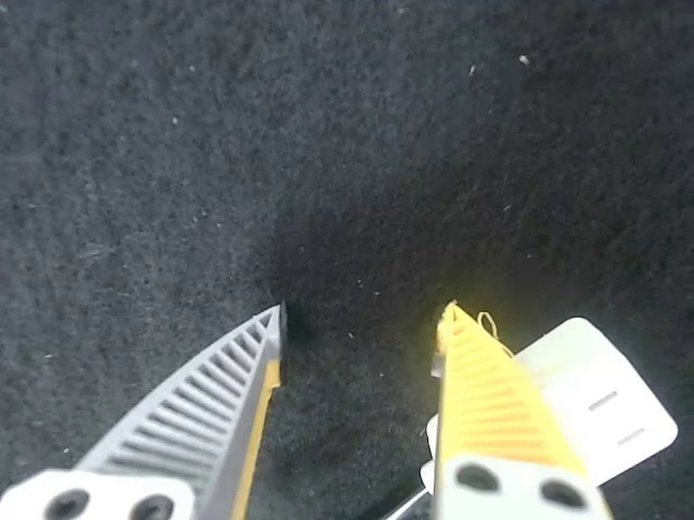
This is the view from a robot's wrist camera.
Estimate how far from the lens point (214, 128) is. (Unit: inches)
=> The estimated depth of point (214, 128) from the camera is 4.6 inches.
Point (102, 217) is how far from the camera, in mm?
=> The distance from the camera to point (102, 217) is 124 millimeters.
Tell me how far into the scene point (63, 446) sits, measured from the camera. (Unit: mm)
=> Point (63, 446) appears at a camera distance of 146 millimeters.
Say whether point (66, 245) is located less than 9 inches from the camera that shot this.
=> yep
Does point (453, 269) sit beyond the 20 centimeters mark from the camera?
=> nope
